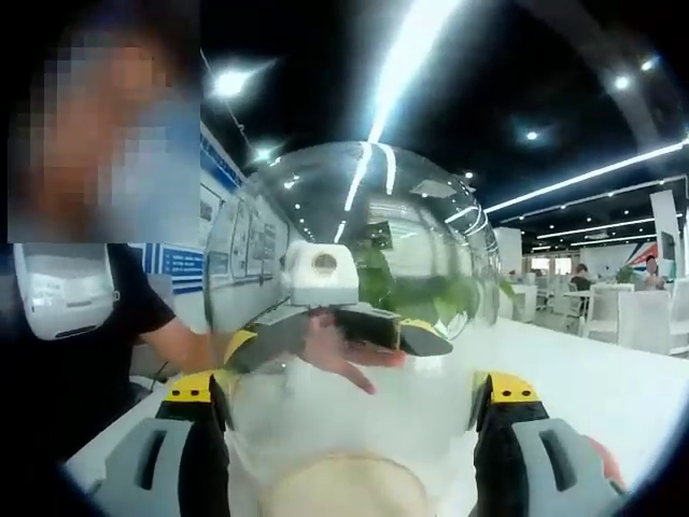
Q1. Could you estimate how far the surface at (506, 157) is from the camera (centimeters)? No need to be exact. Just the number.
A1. 250

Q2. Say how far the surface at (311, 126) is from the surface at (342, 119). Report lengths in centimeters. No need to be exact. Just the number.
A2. 45

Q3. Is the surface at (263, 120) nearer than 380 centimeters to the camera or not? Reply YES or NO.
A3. YES

